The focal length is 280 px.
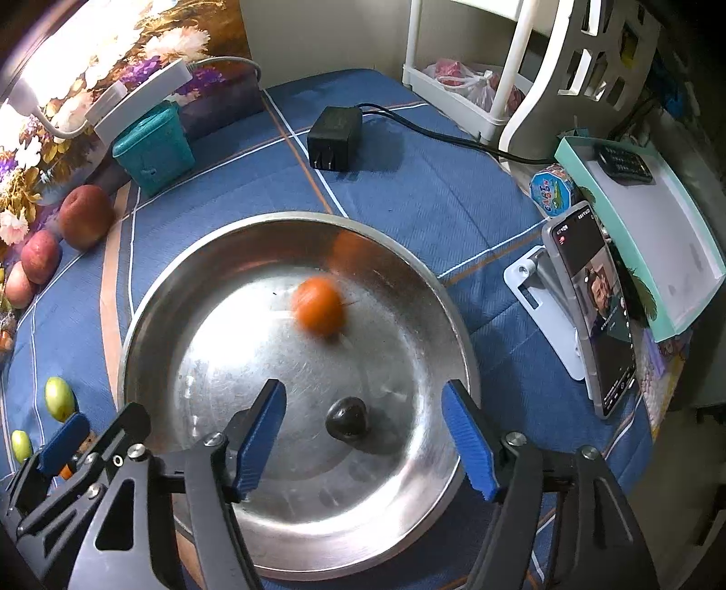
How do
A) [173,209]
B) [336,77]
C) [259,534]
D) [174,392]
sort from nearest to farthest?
1. [259,534]
2. [174,392]
3. [173,209]
4. [336,77]

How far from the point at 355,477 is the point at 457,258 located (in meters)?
0.173

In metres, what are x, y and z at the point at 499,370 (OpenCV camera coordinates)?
(0.098, 0.041, 0.177)

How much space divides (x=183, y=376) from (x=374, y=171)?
23.7cm

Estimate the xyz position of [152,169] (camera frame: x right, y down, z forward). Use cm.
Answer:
(-22.3, -15.2, 20.4)

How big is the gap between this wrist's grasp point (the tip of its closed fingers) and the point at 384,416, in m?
0.048

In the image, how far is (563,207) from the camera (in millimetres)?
223

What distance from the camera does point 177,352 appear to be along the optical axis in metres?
0.172

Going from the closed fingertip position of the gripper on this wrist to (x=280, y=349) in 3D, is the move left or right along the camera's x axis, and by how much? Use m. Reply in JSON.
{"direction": "left", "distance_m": 0.056}

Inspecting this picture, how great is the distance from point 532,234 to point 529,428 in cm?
17.1

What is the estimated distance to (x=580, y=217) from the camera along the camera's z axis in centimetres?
14.7

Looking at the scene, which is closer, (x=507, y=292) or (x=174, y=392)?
(x=174, y=392)

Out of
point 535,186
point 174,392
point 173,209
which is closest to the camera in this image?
point 174,392

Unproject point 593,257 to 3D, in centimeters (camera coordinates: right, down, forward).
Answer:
(16.8, -4.0, 14.7)

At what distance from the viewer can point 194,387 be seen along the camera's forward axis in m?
0.168

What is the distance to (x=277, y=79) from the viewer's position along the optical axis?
0.306 m

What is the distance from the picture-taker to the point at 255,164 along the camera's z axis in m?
0.239

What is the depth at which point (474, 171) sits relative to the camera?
24.2 cm

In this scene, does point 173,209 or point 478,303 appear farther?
point 173,209

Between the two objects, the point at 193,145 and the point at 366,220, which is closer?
the point at 366,220

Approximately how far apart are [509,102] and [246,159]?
35.8 centimetres

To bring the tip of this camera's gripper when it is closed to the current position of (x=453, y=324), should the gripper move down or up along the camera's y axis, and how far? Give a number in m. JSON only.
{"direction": "up", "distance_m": 0.029}

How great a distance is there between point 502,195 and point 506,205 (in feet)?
0.041

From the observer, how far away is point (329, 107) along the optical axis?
0.219m

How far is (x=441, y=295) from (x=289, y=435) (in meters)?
0.128

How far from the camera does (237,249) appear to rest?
18.1 cm

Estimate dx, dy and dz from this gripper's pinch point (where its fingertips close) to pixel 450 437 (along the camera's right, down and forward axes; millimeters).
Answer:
(49, 35, 12)
